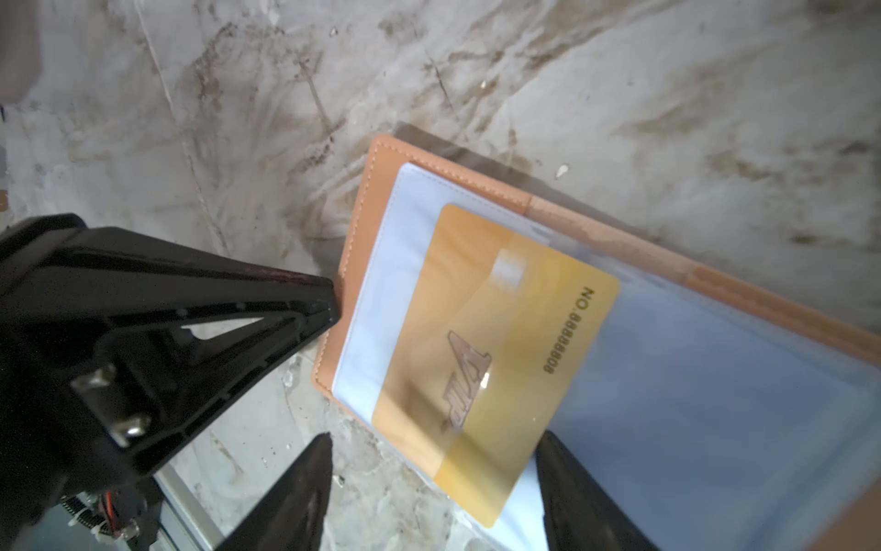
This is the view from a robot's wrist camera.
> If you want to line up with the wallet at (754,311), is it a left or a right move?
Right
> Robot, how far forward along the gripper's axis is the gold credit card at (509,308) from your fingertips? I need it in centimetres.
1.3 cm
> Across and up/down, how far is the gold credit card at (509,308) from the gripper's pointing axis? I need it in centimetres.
Right: 2.1 cm, then up: 4.0 cm
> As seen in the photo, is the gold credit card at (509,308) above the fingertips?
Yes
